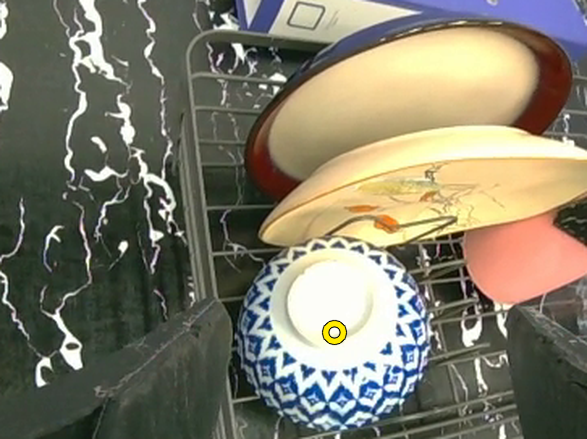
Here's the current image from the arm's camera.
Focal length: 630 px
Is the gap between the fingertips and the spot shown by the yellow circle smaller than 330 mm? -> yes
